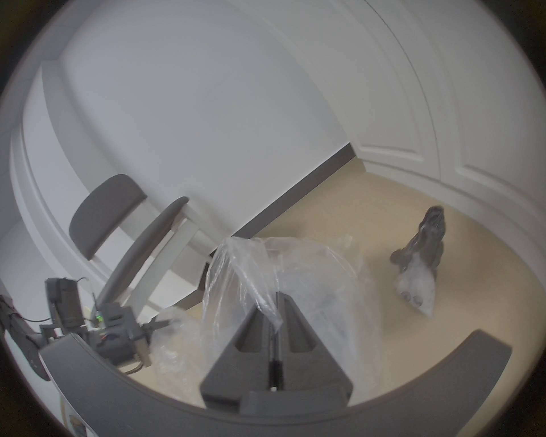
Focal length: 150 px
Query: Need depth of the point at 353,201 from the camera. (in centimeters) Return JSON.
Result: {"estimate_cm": 56.4}
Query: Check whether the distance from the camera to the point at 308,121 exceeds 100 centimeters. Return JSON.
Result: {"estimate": false}
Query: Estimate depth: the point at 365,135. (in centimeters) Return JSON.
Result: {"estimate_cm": 43.4}
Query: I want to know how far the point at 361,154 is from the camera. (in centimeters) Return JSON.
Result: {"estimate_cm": 54.7}
